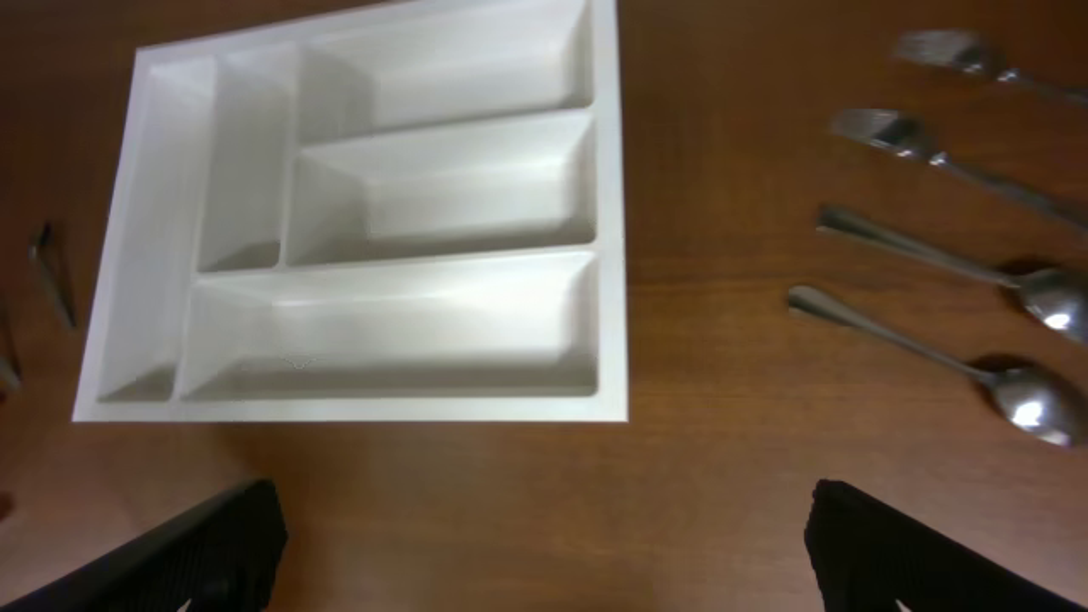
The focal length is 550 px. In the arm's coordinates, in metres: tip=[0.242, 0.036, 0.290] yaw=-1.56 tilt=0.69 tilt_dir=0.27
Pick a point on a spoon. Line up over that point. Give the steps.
Spoon: at (1041, 405)
Spot straight below the gripper: (630, 452)
Offset right in the image ≈ 0.246 m
Offset up in the image ≈ 0.029 m
Image right, in the arm's axes = (cos(yaw), sin(yaw)) = (cos(-1.56), sin(-1.56)) = (0.011, -1.000)
Image up, in the arm's axes = (-sin(yaw), cos(yaw)) = (1.000, 0.011)
Move = offset right × image right + offset up × image up = 0.246 × (0.011, -1.000) + 0.029 × (1.000, 0.011) = (0.032, -0.246) m
Target = tip + move = (0.242, 0.036) + (0.032, -0.246) = (0.274, -0.210) m
Distance to move = √(0.032² + (-0.246)²) = 0.248 m
Lined up already (within 0.02 m)? 0.248 ≥ 0.02, so no
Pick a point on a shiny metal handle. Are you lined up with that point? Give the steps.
Shiny metal handle: at (844, 221)
Spot straight below the gripper: (630, 452)
Offset right in the image ≈ 0.154 m
Offset up in the image ≈ 0.156 m
Image right, in the arm's axes = (cos(yaw), sin(yaw)) = (cos(-1.56), sin(-1.56)) = (0.011, -1.000)
Image up, in the arm's axes = (-sin(yaw), cos(yaw)) = (1.000, 0.011)
Move = offset right × image right + offset up × image up = 0.154 × (0.011, -1.000) + 0.156 × (1.000, 0.011) = (0.158, -0.152) m
Target = tip + move = (0.242, 0.036) + (0.158, -0.152) = (0.400, -0.116) m
Distance to move = √(0.158² + (-0.152)²) = 0.219 m
Lined up (within 0.02 m)? 0.219 ≥ 0.02, so no
